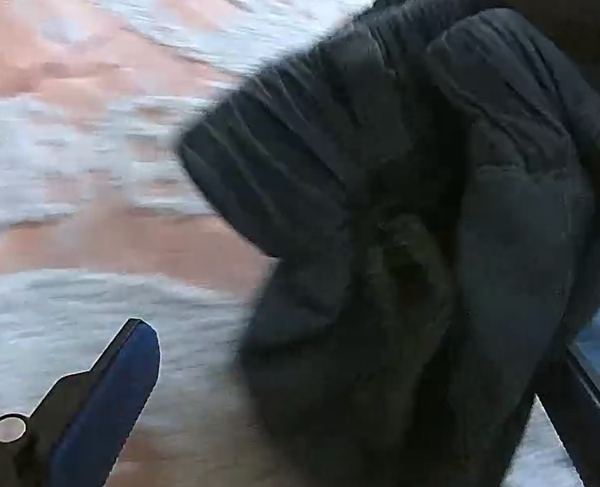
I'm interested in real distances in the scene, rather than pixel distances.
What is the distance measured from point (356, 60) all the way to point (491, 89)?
0.090 ft

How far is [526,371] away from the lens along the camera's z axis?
0.089 m

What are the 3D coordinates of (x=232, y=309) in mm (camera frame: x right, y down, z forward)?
(-22, 21, 155)

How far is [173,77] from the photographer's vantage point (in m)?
0.191

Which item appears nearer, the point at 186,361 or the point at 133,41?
the point at 186,361

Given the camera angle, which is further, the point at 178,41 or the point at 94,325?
the point at 178,41

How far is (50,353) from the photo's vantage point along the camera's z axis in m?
0.112

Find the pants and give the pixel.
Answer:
(429, 189)

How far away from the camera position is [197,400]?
132mm

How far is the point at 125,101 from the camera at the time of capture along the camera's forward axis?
168 mm

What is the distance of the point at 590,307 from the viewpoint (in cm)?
8.9

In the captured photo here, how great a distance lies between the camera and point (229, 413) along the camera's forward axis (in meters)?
0.135

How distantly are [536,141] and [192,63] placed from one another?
0.165 meters

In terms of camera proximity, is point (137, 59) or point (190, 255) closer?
point (190, 255)

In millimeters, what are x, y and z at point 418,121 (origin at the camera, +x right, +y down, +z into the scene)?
(23, -24, 91)

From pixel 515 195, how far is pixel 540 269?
0.016 meters

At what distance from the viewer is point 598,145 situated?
80mm

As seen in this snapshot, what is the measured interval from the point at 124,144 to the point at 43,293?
0.063 metres
